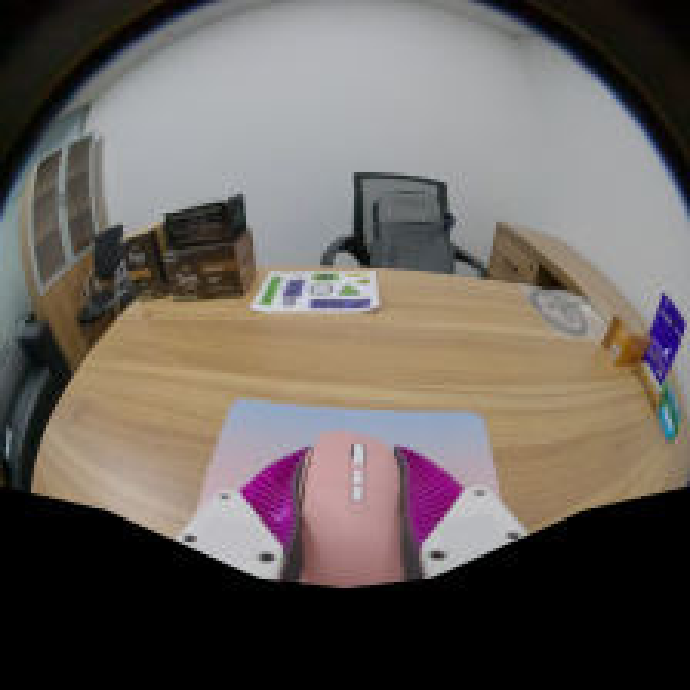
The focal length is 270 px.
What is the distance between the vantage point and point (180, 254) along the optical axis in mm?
380

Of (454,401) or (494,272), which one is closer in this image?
(454,401)

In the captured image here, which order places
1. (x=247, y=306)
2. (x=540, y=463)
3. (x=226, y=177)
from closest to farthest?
1. (x=540, y=463)
2. (x=247, y=306)
3. (x=226, y=177)

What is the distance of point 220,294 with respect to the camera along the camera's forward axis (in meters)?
0.431

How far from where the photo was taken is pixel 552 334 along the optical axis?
1.208 ft

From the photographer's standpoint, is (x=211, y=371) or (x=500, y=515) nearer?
(x=500, y=515)

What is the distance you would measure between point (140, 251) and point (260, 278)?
10.37 inches

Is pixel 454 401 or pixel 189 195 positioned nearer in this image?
pixel 454 401

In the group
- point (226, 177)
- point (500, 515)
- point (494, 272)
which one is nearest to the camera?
point (500, 515)

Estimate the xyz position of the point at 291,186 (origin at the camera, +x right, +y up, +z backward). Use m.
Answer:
(-0.318, 0.925, -1.361)

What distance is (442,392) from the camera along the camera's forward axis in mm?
282

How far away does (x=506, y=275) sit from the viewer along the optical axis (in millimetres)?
1034

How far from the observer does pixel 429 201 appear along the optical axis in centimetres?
96.2

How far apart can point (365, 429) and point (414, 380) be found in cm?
8.7

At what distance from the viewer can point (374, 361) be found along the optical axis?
32.0cm

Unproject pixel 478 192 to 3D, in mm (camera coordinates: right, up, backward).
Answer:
(801, 912, -1279)

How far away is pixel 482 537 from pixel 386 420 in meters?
0.194

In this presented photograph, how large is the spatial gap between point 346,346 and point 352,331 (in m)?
0.033

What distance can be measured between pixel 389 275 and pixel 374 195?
2.454ft

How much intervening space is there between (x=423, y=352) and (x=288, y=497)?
27.1cm

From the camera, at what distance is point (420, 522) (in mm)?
79

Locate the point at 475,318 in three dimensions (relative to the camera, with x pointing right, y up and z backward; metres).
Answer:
(0.209, 0.041, -0.395)

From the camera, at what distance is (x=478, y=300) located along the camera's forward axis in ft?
1.448
